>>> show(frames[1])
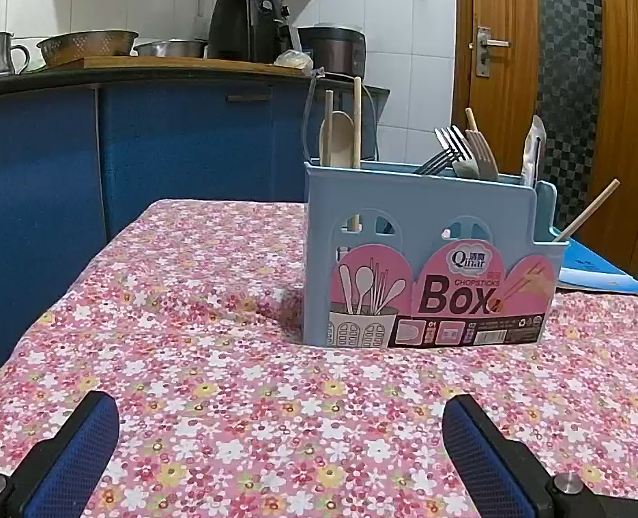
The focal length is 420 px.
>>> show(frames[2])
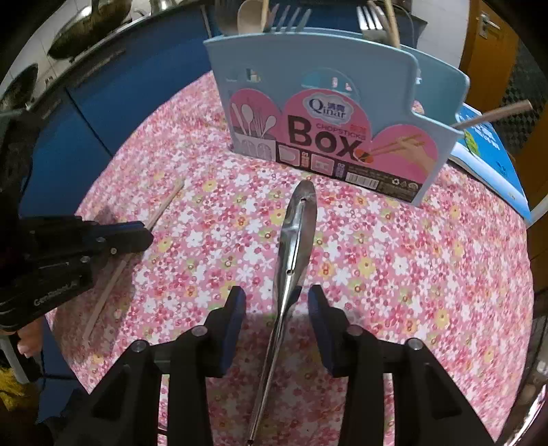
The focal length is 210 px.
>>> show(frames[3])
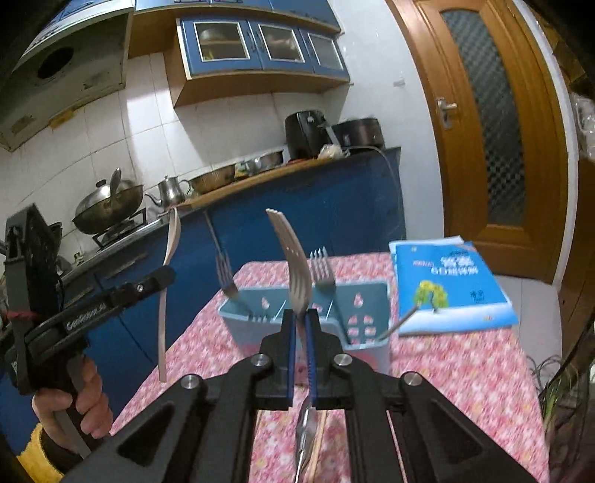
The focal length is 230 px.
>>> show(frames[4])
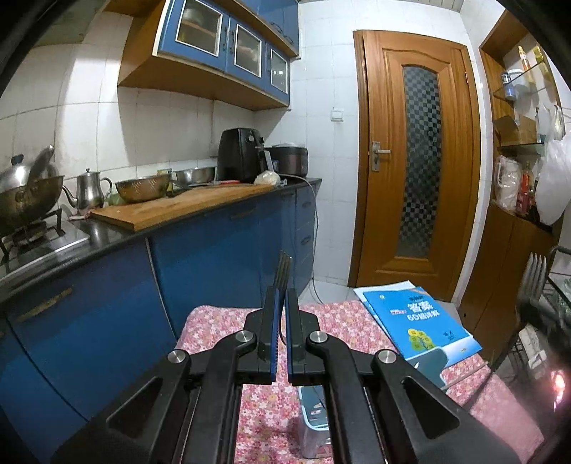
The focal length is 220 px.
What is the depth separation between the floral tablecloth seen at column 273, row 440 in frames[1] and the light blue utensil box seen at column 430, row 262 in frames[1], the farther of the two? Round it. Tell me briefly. Looks like 6 cm.
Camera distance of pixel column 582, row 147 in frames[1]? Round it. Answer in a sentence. I'd estimate 125 cm.
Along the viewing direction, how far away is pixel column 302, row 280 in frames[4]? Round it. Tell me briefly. Close to 149 cm.
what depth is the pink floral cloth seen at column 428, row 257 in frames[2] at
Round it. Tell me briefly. 12 cm.
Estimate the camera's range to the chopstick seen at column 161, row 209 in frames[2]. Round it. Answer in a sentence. It's 17 cm away.
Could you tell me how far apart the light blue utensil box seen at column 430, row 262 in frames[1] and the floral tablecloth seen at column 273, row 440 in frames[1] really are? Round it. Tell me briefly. Around 14 cm.
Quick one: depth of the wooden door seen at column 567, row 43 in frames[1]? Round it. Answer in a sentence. It's 114 cm away.
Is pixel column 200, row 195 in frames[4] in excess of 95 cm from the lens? no
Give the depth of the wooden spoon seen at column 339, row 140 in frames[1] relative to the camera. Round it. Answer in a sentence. It's about 28 cm away.
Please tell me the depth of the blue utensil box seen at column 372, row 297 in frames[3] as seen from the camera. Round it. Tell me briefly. Close to 24 cm.
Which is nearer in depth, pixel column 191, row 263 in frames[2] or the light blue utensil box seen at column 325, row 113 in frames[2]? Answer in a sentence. The light blue utensil box seen at column 325, row 113 in frames[2] is in front.
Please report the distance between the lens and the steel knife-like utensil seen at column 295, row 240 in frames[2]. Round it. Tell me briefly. Roughly 13 cm from the viewpoint.
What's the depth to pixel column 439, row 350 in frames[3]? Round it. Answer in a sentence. I'd estimate 24 cm.
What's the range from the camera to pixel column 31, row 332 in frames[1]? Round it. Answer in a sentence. The depth is 24 cm.
